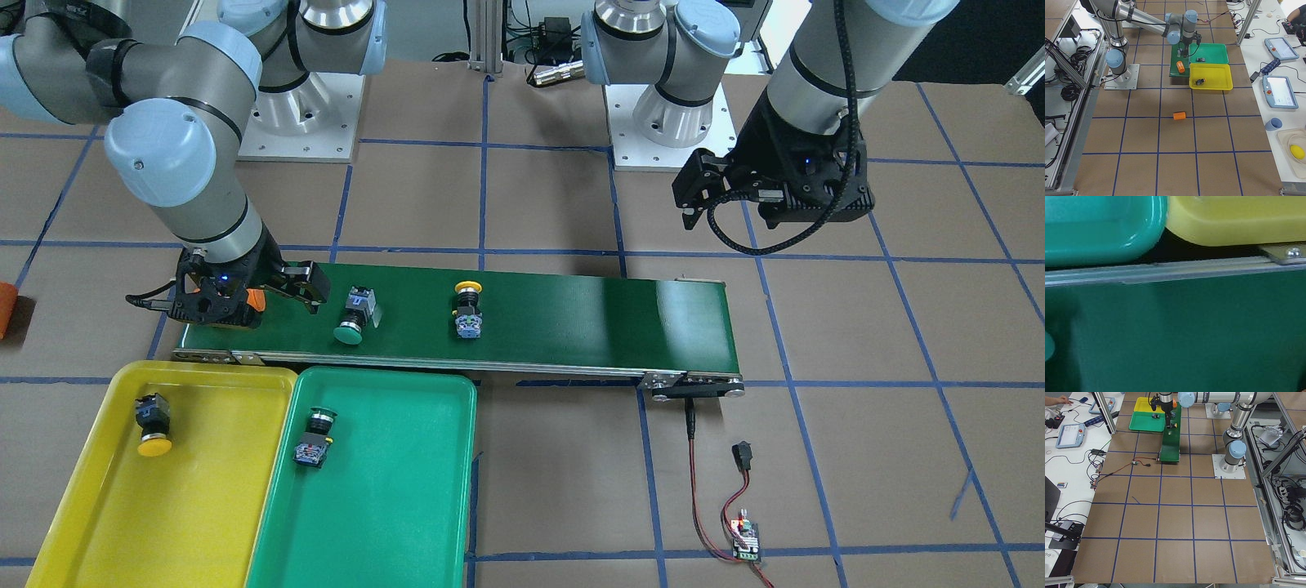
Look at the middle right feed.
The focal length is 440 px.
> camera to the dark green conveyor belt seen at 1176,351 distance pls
Estimated at 24.8cm.
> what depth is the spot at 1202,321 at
24.6cm or so.
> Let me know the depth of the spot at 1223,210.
Close to 24.5cm.
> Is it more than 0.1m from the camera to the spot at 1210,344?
Yes.
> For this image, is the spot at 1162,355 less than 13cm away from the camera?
No.
